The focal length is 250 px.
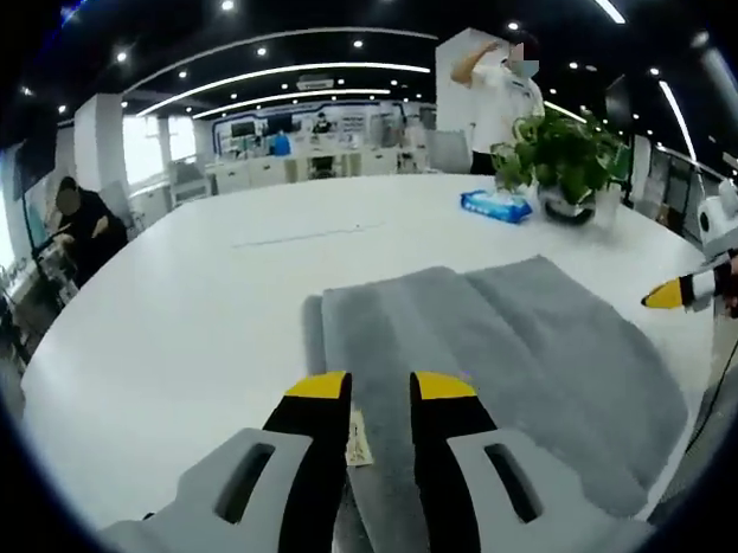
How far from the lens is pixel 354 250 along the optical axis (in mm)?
390

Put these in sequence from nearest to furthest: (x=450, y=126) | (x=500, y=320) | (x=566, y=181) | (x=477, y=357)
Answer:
(x=477, y=357) < (x=500, y=320) < (x=566, y=181) < (x=450, y=126)

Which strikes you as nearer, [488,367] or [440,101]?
[488,367]

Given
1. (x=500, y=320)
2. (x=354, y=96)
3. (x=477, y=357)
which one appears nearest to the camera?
(x=477, y=357)

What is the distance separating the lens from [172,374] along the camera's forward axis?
175 mm

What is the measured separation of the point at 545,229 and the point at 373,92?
6.41 metres

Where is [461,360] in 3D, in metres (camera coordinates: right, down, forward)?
(0.075, 0.069, 0.186)

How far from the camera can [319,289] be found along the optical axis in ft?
0.99

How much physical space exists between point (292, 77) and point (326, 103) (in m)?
1.16

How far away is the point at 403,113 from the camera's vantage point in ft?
16.28

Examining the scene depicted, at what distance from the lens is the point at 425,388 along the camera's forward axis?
9.2 cm

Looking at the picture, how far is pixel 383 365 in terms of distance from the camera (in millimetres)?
189

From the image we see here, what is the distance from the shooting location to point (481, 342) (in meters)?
0.20

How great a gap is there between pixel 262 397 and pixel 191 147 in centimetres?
648.9

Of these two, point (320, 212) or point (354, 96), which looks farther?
point (354, 96)

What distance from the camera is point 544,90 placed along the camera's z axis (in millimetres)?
3222

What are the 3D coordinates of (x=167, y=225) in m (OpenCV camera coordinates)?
(-0.660, -0.158, 0.612)

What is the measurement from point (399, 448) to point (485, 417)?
0.290 ft

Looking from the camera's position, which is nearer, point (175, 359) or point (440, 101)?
point (175, 359)

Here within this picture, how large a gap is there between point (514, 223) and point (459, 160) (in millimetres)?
1779

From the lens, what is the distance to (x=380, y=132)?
9.858ft

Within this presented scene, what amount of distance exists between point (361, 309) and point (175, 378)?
20.4cm

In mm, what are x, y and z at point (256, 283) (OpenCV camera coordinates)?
(-152, 10, 315)
